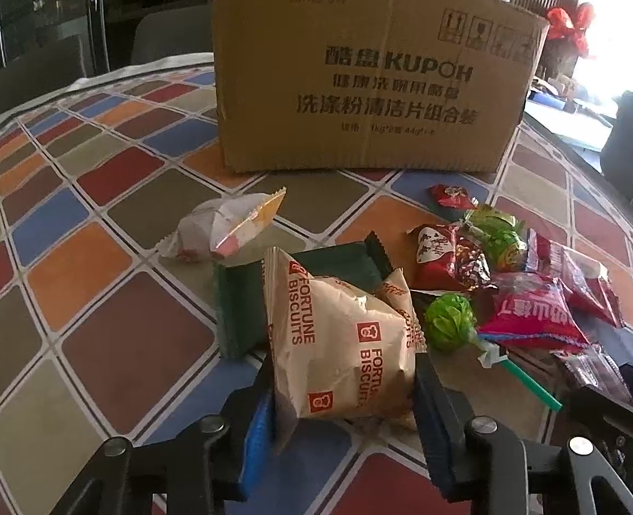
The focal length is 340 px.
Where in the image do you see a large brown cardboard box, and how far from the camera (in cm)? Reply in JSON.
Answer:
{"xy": [367, 78], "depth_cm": 19.4}

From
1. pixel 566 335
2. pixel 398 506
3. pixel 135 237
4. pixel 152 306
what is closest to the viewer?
pixel 398 506

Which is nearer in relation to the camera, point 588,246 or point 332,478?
point 332,478

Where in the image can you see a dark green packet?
[329, 270]

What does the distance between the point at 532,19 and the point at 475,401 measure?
0.251 meters

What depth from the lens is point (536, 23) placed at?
160 mm

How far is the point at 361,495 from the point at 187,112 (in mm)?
379

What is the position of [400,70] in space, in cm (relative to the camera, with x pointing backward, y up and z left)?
(-19.1, 12.2, -5.2)

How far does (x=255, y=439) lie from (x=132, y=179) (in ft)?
0.789

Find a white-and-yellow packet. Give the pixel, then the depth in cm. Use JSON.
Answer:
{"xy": [225, 232], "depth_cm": 14.6}

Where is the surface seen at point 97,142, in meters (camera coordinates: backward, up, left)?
(-0.296, 0.127, 0.239)

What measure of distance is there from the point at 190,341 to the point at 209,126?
0.236m

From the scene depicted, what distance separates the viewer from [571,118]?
75.50 inches

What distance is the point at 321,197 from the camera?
0.746ft

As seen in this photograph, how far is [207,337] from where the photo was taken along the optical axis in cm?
15.0

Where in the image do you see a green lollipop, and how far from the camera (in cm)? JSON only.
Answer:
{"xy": [450, 323], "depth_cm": 13.7}

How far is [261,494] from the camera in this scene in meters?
0.102

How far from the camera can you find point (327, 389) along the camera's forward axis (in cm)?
9.4

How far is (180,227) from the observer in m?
0.167

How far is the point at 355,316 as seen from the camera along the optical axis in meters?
0.100

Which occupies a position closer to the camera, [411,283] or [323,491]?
[323,491]
